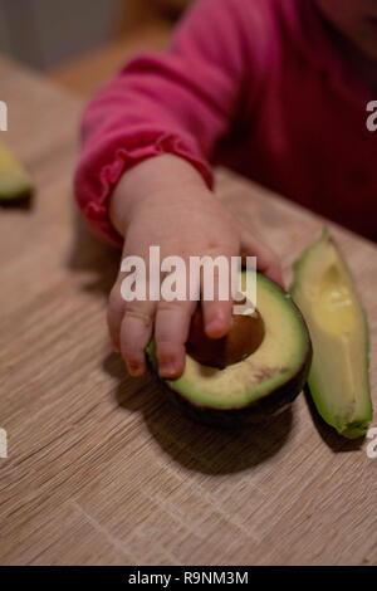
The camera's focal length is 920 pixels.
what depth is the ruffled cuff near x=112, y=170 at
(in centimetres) 45.6 cm
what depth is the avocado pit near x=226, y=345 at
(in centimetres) 36.8 cm
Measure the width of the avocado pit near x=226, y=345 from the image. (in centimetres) 3.2 cm
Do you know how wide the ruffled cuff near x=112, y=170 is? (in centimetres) 6.3 cm
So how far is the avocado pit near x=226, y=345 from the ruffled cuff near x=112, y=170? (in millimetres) 132 mm
